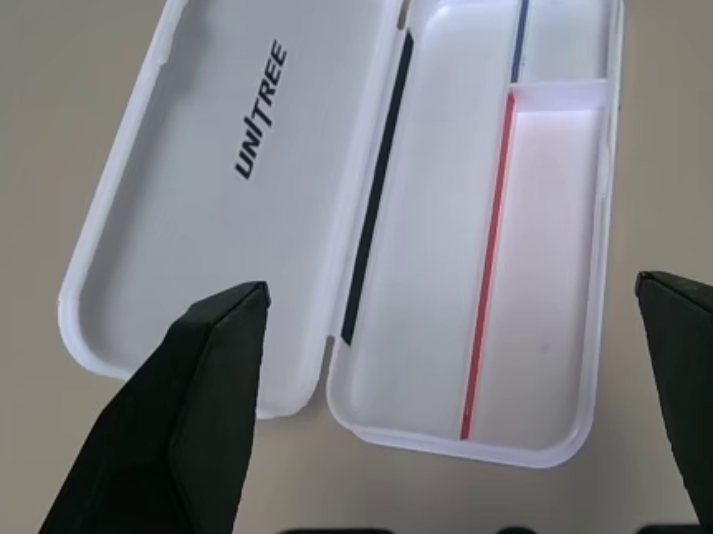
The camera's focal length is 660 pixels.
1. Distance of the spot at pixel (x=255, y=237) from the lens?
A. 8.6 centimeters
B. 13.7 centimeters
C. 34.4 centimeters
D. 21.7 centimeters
D.
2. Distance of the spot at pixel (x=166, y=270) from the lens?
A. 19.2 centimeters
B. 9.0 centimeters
A.
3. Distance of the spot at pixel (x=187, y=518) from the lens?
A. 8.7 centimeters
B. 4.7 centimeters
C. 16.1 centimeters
A.
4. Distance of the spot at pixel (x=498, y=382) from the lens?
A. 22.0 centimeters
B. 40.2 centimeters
A.
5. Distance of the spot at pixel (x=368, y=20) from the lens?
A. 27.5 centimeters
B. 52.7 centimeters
A.
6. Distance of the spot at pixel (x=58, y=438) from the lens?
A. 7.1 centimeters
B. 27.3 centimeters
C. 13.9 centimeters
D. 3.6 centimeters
B.
